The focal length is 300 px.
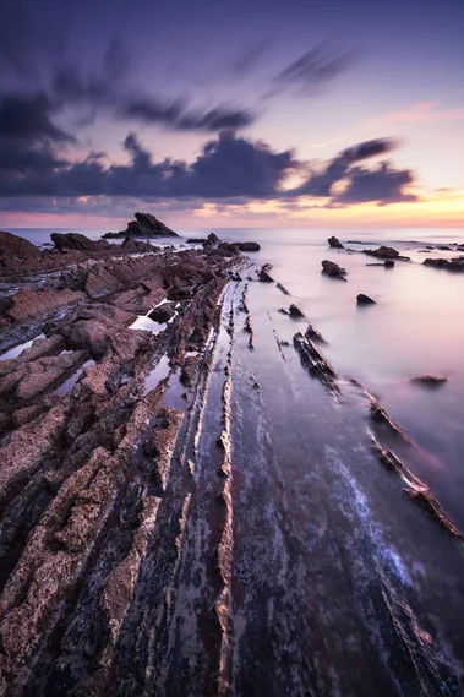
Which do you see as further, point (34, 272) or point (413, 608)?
point (34, 272)

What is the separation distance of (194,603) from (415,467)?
4804mm

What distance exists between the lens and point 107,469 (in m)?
5.10

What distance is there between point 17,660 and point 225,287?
942 inches

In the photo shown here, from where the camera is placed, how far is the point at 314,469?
18.8 feet

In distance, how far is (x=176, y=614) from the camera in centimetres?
341

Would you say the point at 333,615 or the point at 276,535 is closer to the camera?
the point at 333,615

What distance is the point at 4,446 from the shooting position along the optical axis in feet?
17.7

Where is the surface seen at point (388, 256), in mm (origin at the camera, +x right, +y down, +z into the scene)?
(30268, -17775, 58398)

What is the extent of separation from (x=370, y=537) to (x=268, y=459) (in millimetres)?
2068

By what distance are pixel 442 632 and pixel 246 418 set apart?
466cm

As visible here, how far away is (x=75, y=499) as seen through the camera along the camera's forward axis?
452 cm

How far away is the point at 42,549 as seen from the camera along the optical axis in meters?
3.83

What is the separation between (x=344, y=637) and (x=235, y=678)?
121 centimetres

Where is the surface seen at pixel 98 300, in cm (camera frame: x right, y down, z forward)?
(-827, -298, 1887)

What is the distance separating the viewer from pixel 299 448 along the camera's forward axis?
20.6 ft

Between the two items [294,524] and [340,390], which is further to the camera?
[340,390]

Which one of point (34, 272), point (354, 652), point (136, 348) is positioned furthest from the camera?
point (34, 272)

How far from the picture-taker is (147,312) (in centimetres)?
1634

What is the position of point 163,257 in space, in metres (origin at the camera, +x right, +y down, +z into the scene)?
(-8.42, -11.16, 37.35)

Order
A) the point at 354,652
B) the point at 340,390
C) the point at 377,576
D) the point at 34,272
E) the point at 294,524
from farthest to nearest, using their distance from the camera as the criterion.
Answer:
the point at 34,272 > the point at 340,390 > the point at 294,524 > the point at 377,576 > the point at 354,652

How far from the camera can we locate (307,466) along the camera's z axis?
582 centimetres

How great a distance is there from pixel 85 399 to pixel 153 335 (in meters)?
5.57
